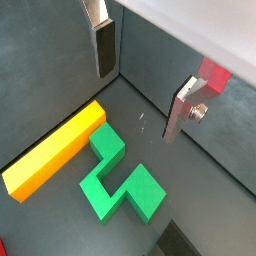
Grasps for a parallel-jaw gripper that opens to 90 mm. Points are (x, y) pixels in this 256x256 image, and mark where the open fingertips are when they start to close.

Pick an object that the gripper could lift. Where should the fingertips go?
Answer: [[86, 212], [109, 187]]

